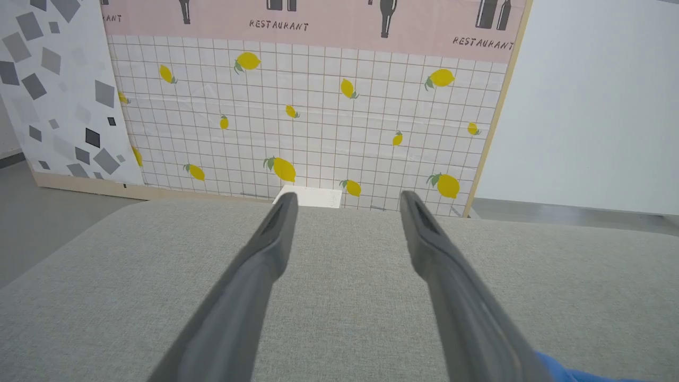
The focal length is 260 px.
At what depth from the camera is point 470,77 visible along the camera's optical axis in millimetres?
765

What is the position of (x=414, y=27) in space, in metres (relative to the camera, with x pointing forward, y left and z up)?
(0.724, -0.215, 0.435)

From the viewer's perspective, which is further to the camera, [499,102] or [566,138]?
[566,138]

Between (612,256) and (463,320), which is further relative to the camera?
(612,256)

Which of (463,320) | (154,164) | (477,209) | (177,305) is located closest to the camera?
(463,320)

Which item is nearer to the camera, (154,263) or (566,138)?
(154,263)

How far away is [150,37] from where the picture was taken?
783 mm

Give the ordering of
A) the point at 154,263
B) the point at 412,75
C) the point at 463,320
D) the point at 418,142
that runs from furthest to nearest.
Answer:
the point at 418,142, the point at 412,75, the point at 154,263, the point at 463,320

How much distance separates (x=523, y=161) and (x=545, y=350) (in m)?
1.024

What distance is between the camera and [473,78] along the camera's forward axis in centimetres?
76.5

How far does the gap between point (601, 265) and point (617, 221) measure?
1.214 m

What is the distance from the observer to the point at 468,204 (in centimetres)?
93.4

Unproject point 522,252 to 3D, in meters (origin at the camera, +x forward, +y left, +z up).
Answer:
(0.351, -0.255, -0.098)

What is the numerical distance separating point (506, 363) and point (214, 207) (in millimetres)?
444

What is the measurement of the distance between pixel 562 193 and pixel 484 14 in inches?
33.61

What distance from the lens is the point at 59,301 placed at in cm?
24.5

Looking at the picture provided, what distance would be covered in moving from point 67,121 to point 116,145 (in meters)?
0.200

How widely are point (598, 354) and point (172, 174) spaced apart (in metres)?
1.179

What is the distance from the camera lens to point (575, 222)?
1.131 m

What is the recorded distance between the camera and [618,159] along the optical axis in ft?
3.291

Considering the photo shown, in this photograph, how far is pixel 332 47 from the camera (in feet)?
2.499

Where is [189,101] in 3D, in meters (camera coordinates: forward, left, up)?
(0.860, 0.497, 0.269)

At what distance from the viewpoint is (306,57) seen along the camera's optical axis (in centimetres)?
77.6
